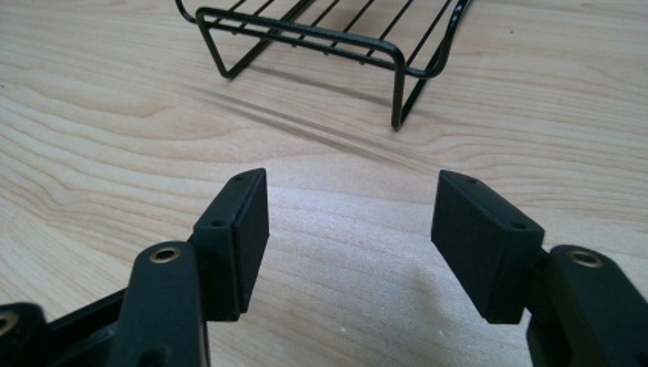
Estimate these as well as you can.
From where the picture was taken, point (x=604, y=158) is about 13.9 cm away.
In camera coordinates, point (x=456, y=132) has a depth of 15.6 cm.
In camera coordinates, point (x=434, y=136) has a depth of 15.6 cm.
The estimated distance from point (x=350, y=207) to point (x=456, y=132) is 6.3 cm.
As the crow flies, point (x=343, y=265) to point (x=72, y=179) is 14.7 cm.
The distance from the camera to point (x=343, y=265) is 12.6 cm.
